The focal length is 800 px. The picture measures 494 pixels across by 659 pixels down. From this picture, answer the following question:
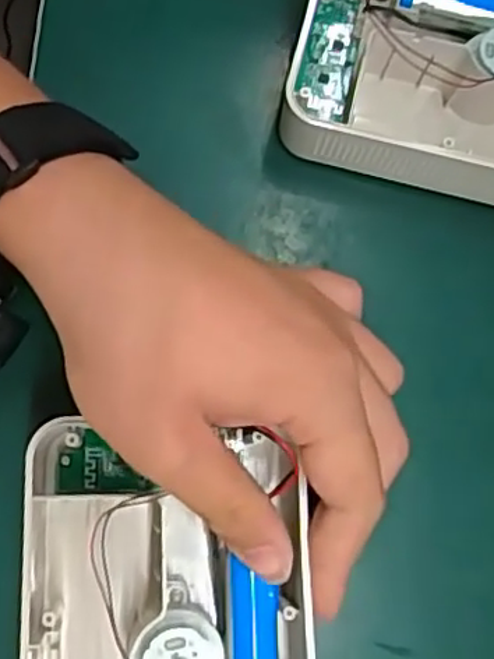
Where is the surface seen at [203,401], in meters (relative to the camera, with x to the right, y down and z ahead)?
(-0.014, 0.021, 0.248)

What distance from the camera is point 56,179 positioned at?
250mm

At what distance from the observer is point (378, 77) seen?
351 mm

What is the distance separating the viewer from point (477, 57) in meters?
0.323

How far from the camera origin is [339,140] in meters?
0.318

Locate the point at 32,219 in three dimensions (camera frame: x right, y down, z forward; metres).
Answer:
(-0.067, -0.035, 0.245)

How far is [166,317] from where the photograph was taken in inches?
9.53

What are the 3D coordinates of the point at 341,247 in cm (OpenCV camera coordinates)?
(4.0, -3.6, 35.0)

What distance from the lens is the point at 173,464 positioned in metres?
0.260

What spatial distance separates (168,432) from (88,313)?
1.78 inches

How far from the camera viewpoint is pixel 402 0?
13.15 inches

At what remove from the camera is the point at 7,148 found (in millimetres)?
247

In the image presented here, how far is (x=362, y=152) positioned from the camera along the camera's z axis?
0.322 m

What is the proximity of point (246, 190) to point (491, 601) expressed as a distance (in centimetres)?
19.4

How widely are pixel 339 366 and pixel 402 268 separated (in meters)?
0.109

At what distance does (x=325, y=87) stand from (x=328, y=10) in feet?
0.119
